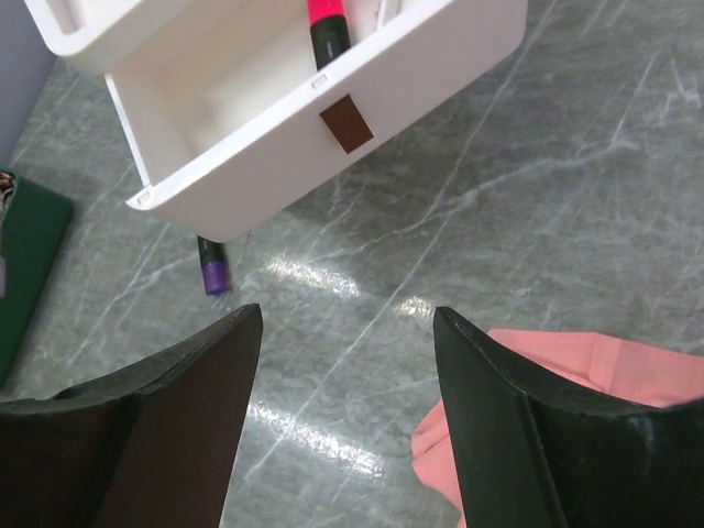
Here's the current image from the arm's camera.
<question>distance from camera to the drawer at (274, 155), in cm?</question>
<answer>25.5 centimeters</answer>
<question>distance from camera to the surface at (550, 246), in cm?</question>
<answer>38.4 centimeters</answer>
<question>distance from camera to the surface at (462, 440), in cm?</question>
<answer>10.7 centimeters</answer>
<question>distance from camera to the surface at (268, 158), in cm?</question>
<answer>25.6 centimeters</answer>
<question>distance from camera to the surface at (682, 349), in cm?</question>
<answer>33.2 centimeters</answer>
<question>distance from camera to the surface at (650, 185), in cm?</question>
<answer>36.9 centimeters</answer>
